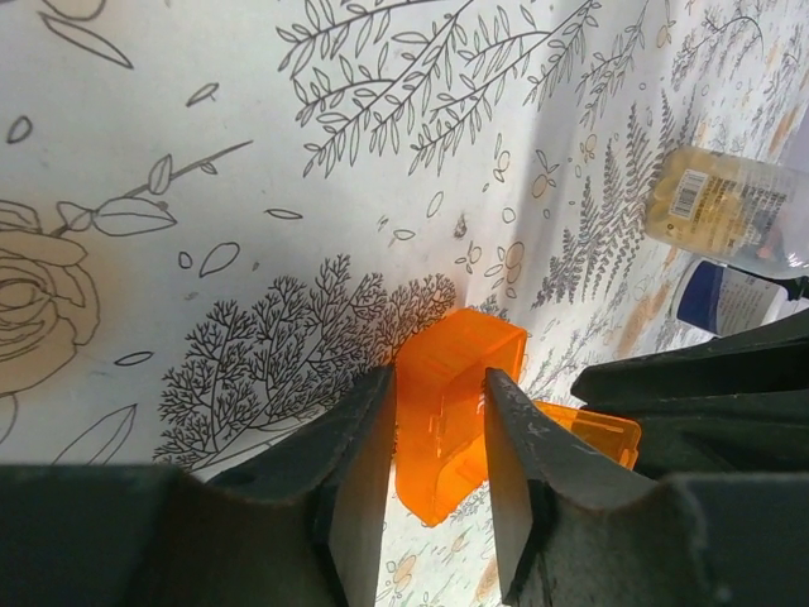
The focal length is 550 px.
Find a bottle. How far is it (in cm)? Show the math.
Pixel: (752, 214)
Endpoints: (750, 271), (782, 166)
Apparent span = √((782 − 750)² + (271 − 166)²) = 110 px
True span ≈ 4.9 cm
Distance = focal length × true span ÷ apparent span = 550 × 4.9 ÷ 110 = 24.5 cm
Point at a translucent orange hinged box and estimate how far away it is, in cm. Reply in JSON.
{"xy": [470, 342], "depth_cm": 14.3}
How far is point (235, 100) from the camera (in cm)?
8.8
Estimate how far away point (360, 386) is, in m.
0.123
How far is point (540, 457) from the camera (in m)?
0.083
